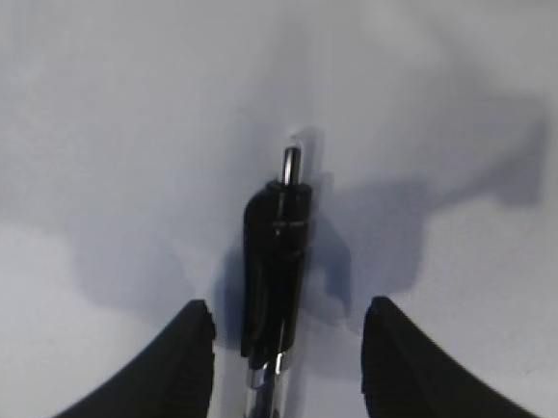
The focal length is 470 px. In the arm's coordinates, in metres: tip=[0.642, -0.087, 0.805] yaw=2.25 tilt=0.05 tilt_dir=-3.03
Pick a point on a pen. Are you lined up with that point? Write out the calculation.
Pen: pixel (276, 221)
Where the gripper would land: (285, 312)
Gap right in the picture ≈ -0.003 m
Gap up in the picture ≈ 0.025 m
Picture right, in the arm's axes = (cos(yaw), sin(yaw)) = (cos(2.25), sin(2.25)) = (-0.628, 0.778)
Picture up, in the arm's axes = (-sin(yaw), cos(yaw)) = (-0.778, -0.628)
Move = gap right × picture right + gap up × picture up = -0.003 × (-0.628, 0.778) + 0.025 × (-0.778, -0.628) = (-0.018, -0.018) m
Goal = tip + move = (0.642, -0.087) + (-0.018, -0.018) = (0.624, -0.105) m
Distance to move = √((-0.018)² + (-0.018)²) = 0.025 m
Lined up (within 0.02 m)? 0.025 ≥ 0.02, so no
